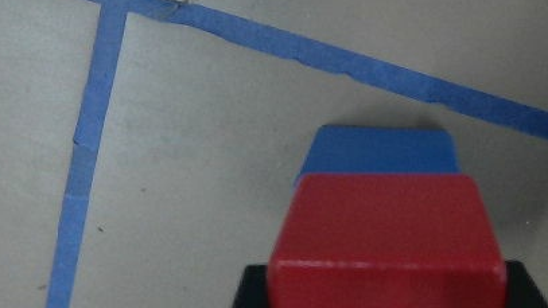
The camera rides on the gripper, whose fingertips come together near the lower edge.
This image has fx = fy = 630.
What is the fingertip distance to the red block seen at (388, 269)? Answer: 2.8 centimeters
